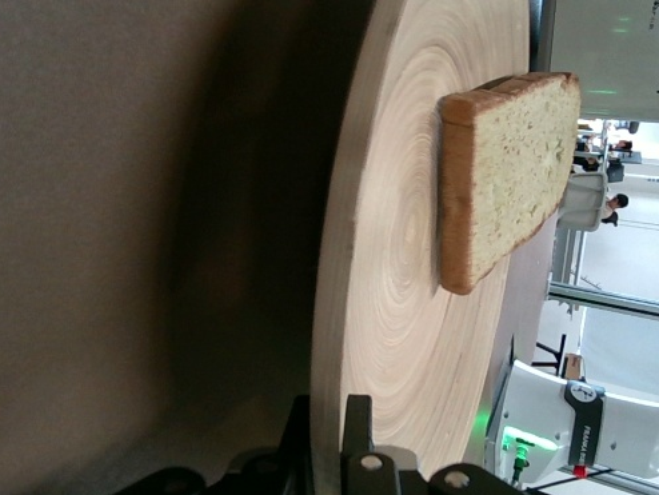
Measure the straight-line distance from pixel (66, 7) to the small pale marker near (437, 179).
I can't tell, because I don't see any small pale marker.

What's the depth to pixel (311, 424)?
About 5.3 inches.

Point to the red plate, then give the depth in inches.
No red plate in view, so I can't say.

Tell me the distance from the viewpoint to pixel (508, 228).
About 11.7 inches.

